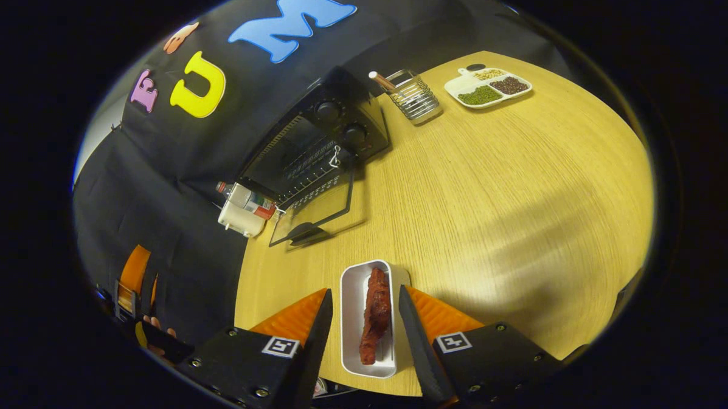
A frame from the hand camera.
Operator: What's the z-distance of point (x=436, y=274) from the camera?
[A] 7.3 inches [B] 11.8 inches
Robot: [A]
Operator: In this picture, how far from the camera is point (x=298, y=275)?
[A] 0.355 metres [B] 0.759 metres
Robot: [A]
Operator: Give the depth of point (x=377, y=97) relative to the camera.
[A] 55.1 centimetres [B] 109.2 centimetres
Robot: [A]
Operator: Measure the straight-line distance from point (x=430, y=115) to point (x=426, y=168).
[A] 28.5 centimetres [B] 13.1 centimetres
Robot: [B]
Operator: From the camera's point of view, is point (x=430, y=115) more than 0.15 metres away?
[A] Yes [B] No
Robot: [A]
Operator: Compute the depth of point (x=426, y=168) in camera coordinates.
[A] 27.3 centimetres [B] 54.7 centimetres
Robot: [A]
